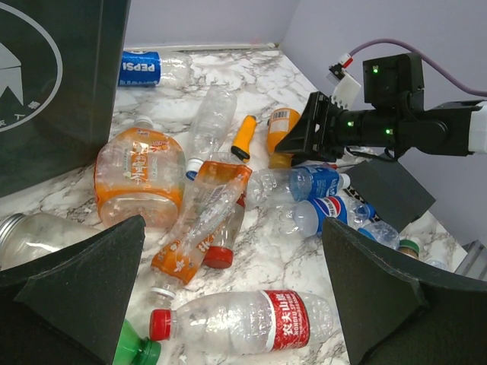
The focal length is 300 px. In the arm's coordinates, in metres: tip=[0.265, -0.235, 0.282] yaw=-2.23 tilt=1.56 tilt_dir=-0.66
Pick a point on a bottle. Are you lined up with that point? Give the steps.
Bottle: pixel (251, 322)
Going straight down, the gripper lands at: (161, 329)
Offset right in the picture ≈ 0.100 m
Offset up in the picture ≈ 0.016 m
Picture right, in the arm's axes = (cos(yaw), sin(yaw)) = (cos(-2.23), sin(-2.23)) = (-0.612, -0.790)
Picture up, in the arm's axes = (-sin(yaw), cos(yaw)) = (0.790, -0.612)
Move = offset right × picture right + offset up × picture up = 0.100 × (-0.612, -0.790) + 0.016 × (0.790, -0.612) = (-0.049, -0.089) m
Goal = tip + move = (0.265, -0.235) + (-0.049, -0.089) = (0.216, -0.324) m
Length of the move = √((-0.049)² + (-0.089)²) = 0.102 m
Lined up (within 0.02 m)? 0.102 ≥ 0.02, so no
